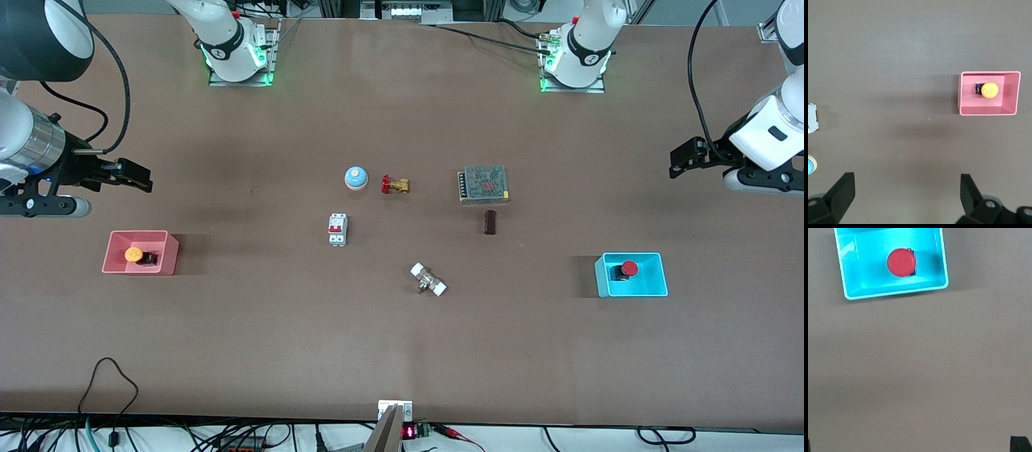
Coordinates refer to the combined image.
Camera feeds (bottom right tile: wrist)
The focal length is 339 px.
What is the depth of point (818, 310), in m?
0.54
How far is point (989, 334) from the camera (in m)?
0.55
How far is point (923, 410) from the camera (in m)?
0.56
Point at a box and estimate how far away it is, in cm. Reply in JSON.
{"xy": [851, 271], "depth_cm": 49.1}
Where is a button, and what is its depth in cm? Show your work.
Position in the image: (902, 262)
Opposite edges: (886, 262), (915, 262)
Apparent size = 915 - 886 = 29 px
Actual size ~ 3.8 cm
Distance from the camera = focal length * actual size / apparent size = 339 * 3.8 / 29 = 44.4 cm
